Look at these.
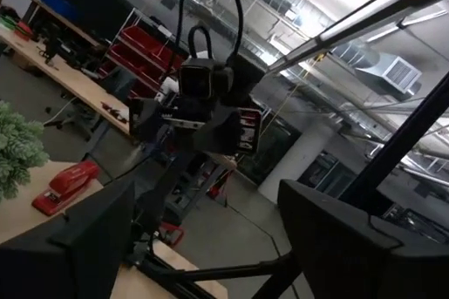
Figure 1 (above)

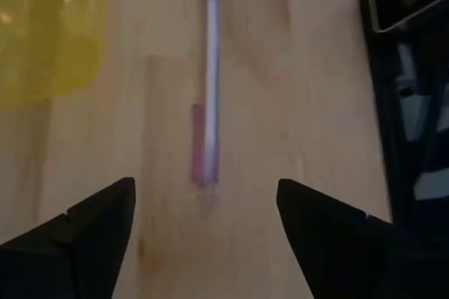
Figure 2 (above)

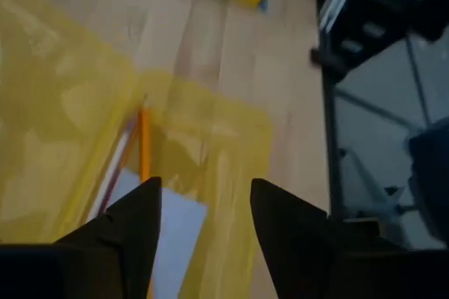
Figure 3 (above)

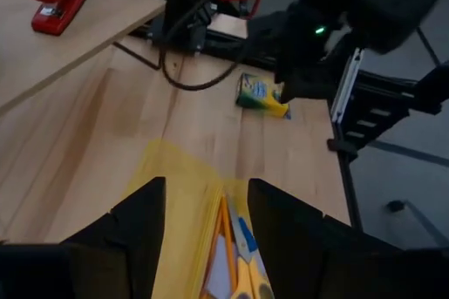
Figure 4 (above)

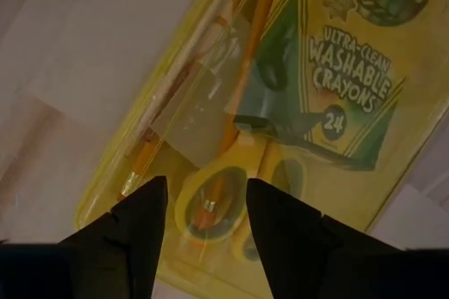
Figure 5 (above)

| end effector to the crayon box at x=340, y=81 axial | 4.2 cm. |
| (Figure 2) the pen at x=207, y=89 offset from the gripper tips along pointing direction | 6.5 cm. |
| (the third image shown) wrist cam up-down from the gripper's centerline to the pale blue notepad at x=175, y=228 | Down by 8.8 cm. |
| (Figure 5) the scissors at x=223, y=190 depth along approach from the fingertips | 5.2 cm. |
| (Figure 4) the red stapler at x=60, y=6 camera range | 38.5 cm. |
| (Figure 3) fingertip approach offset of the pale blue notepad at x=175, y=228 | 9.9 cm. |
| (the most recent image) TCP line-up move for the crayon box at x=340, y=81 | Right by 6.5 cm and up by 3.8 cm. |
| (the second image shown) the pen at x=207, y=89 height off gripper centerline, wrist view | Up by 3.0 cm. |
